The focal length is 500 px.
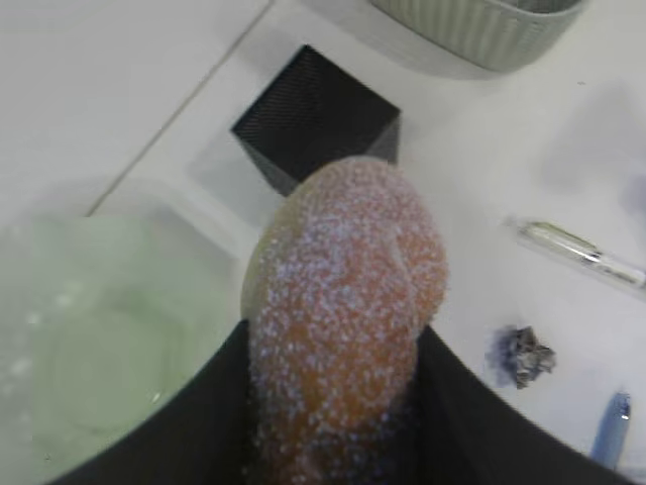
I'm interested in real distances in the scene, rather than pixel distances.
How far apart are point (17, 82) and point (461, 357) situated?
1.405 ft

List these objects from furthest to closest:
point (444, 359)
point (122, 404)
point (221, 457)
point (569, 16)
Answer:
1. point (122, 404)
2. point (569, 16)
3. point (444, 359)
4. point (221, 457)

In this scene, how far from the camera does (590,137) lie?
1.238 ft

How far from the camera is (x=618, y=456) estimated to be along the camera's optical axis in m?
0.322

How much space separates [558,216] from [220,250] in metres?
0.253

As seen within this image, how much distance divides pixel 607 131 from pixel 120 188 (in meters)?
0.380

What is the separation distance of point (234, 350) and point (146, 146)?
0.346 meters

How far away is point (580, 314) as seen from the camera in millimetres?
348

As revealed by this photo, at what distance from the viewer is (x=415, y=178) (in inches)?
15.08

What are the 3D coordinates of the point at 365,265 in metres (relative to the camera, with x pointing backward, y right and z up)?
(-0.087, 0.007, -0.007)

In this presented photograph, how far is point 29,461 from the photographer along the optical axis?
34.1cm

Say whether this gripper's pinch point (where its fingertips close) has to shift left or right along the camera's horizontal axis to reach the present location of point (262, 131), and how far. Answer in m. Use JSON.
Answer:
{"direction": "left", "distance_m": 0.038}

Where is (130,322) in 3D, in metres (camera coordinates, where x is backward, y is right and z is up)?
(-0.373, -0.144, -0.073)

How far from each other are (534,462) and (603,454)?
0.322 m

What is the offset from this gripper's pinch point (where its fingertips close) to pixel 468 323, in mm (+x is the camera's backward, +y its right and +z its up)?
(-233, 101, -38)

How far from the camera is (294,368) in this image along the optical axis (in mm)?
84

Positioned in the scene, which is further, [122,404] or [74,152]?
[74,152]

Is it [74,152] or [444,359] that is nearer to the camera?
[444,359]

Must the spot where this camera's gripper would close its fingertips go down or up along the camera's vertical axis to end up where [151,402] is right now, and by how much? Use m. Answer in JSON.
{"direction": "down", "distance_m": 0.095}

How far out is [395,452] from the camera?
9.2 centimetres

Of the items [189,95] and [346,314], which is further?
[189,95]

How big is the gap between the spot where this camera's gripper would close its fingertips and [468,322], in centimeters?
25.7

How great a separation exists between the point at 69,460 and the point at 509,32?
0.421m

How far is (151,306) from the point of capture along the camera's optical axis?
14.73 inches

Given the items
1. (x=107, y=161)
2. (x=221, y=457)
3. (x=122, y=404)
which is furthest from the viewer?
(x=107, y=161)

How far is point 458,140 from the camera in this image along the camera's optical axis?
38.6 cm

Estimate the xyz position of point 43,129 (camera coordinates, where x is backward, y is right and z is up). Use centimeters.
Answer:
(-42.0, -23.4, 8.0)
